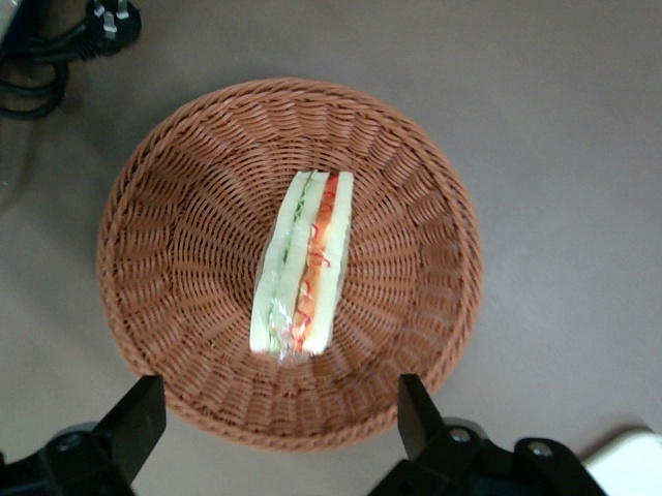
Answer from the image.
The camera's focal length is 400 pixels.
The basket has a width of 288 mm.
